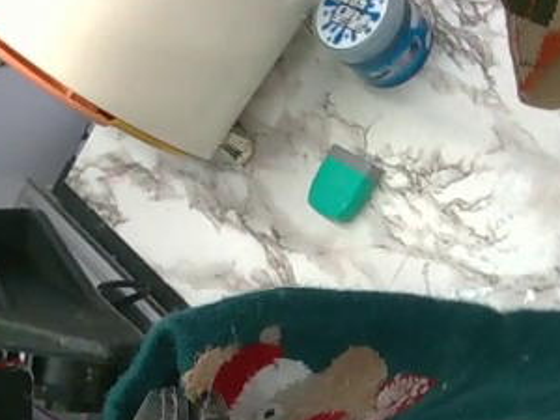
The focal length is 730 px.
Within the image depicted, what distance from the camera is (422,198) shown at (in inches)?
22.06

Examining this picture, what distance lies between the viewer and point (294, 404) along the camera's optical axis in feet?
0.574

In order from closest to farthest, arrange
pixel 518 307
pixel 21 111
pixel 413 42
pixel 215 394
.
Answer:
pixel 215 394 < pixel 518 307 < pixel 413 42 < pixel 21 111

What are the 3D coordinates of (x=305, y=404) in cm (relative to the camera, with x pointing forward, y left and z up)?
(17.8, -0.6, -4.8)

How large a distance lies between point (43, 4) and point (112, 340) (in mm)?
370

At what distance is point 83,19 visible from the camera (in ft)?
1.570

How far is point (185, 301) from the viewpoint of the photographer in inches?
26.17

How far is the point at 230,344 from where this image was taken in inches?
5.95

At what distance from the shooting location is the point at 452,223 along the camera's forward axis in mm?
542

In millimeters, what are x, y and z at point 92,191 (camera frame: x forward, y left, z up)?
(773, 199, 19)

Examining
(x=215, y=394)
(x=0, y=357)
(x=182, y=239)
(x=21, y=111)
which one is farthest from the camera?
(x=21, y=111)

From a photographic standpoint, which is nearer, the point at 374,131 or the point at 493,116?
the point at 493,116

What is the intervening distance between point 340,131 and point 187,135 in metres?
0.131

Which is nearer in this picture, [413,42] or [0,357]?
[0,357]

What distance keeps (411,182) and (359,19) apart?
0.123m

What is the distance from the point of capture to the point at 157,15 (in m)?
0.494

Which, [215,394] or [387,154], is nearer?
[215,394]

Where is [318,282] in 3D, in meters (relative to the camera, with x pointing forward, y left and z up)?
(0.592, -0.030, -0.059)

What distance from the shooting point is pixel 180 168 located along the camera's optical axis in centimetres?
70.8

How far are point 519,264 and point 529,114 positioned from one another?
0.344ft

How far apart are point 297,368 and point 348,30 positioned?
1.361 feet

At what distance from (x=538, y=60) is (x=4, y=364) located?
10.02 inches

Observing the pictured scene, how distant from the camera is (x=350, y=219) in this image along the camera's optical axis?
1.915ft
